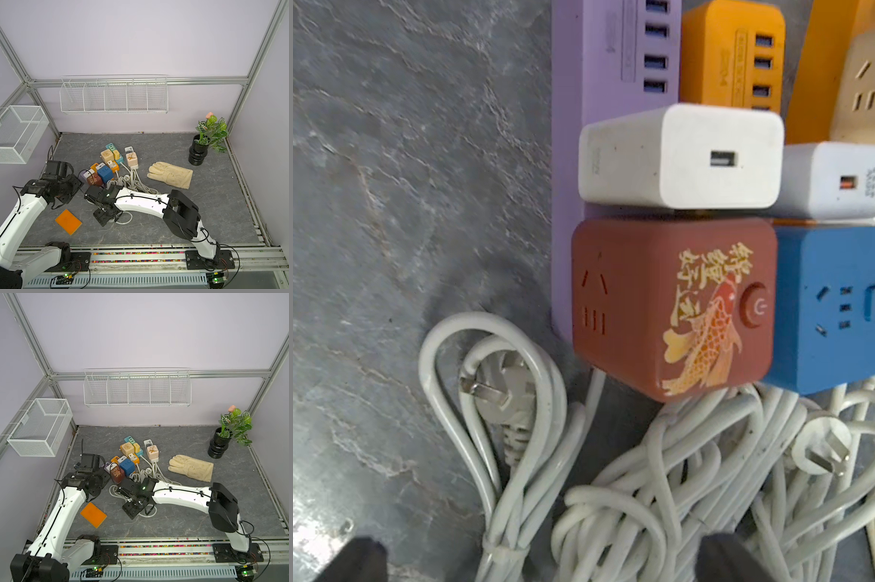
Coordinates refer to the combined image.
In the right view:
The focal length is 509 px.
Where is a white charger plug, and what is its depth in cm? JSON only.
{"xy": [682, 157], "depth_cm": 16.5}
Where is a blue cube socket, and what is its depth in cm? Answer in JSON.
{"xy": [827, 306], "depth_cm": 19.2}
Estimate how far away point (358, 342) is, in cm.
21.9
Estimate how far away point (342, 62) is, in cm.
20.2
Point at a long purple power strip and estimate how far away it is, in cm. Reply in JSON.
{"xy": [611, 55], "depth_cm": 21.4}
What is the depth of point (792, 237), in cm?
18.4
